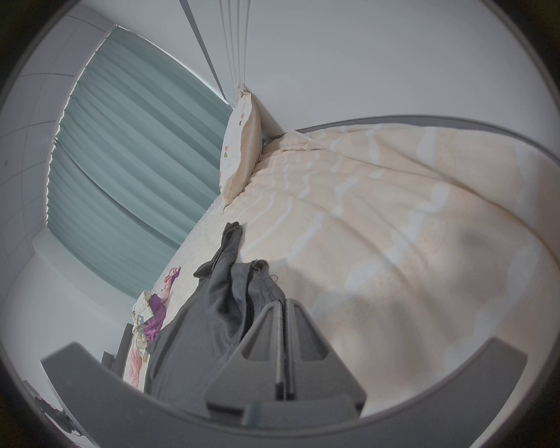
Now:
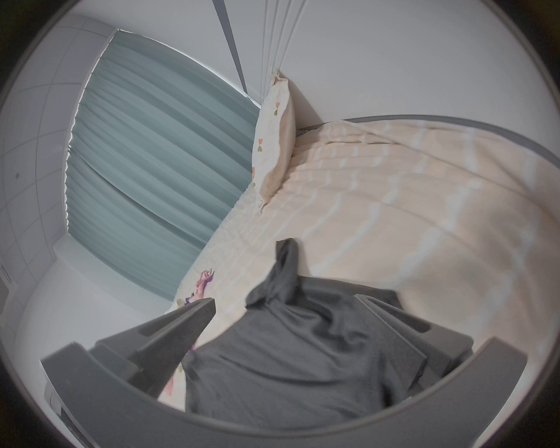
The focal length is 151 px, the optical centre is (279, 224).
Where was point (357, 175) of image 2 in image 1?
[291, 177]
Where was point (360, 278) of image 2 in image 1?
[267, 257]
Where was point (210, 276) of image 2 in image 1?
[177, 272]
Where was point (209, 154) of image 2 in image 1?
[188, 157]
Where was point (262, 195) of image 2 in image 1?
[224, 197]
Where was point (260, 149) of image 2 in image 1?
[225, 155]
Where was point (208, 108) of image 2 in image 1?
[191, 112]
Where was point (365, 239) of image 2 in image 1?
[278, 227]
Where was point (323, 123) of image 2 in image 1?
[284, 133]
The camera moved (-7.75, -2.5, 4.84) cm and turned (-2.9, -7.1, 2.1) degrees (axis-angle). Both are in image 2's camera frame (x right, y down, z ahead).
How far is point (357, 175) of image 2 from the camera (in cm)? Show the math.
Match in image 1: (291, 177)
Lens distortion: too large to triangulate
Depth by eye ≈ 23.2 cm
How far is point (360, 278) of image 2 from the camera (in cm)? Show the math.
Match in image 1: (267, 257)
Lens distortion: too large to triangulate
Depth by eye ≈ 14.6 cm
